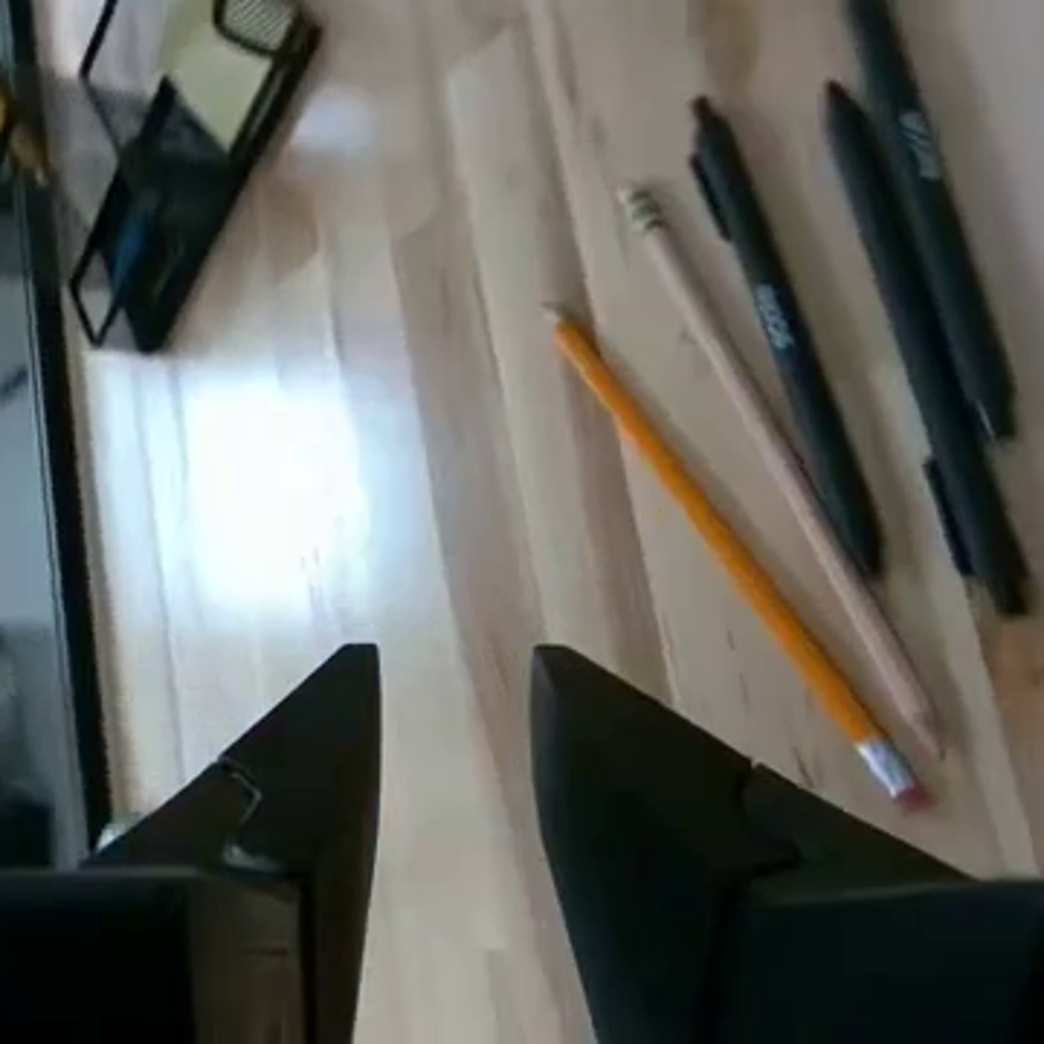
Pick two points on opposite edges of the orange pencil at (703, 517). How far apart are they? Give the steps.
Real size ≈ 18.0 cm
Opposite edges: (551, 312), (919, 808)
Apparent size = √((919 − 551)² + (808 − 312)²) = 618 px
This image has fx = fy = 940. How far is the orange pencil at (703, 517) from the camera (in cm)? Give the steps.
Distance from the camera = focal length × real size ÷ apparent size = 940 × 18.0 ÷ 618 = 27.4 cm
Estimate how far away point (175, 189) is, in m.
0.473
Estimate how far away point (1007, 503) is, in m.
0.214
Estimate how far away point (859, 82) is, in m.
0.239
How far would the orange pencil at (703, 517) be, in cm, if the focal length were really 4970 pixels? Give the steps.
Distance from the camera = focal length × real size ÷ apparent size = 4970 × 18.0 ÷ 618 = 144.8 cm
